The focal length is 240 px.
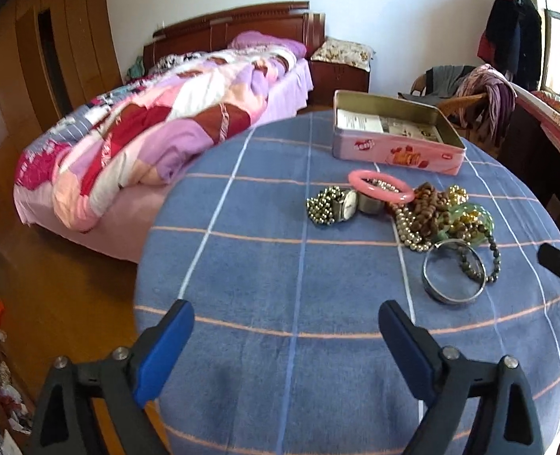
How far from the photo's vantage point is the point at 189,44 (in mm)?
1865

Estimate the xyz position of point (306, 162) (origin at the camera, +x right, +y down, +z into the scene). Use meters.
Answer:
(0.035, -0.085, 0.309)

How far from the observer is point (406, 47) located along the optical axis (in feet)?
5.252

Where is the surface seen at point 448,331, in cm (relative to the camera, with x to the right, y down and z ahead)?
(13.4, 8.1, 14.5)

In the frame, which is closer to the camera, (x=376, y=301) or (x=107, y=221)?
(x=376, y=301)

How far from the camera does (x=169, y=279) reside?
0.622 feet

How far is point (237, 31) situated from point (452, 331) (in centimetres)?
257.5

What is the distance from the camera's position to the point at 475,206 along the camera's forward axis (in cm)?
20.1

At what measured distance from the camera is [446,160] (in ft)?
0.894

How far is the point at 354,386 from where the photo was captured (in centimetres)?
12.7

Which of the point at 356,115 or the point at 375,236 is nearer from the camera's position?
the point at 375,236

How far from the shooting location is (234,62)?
0.916 meters

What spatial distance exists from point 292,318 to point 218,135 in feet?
1.859

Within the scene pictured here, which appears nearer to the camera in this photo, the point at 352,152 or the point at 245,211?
the point at 245,211

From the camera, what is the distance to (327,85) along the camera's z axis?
183.8 cm

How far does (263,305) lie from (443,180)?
0.288m

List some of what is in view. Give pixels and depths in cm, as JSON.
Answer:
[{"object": "open pink tin", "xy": [394, 153], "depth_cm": 29.0}, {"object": "watch", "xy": [341, 205], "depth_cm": 21.7}, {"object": "blue checked tablecloth", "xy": [275, 266], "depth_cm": 20.3}]

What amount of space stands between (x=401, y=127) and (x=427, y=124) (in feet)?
0.208
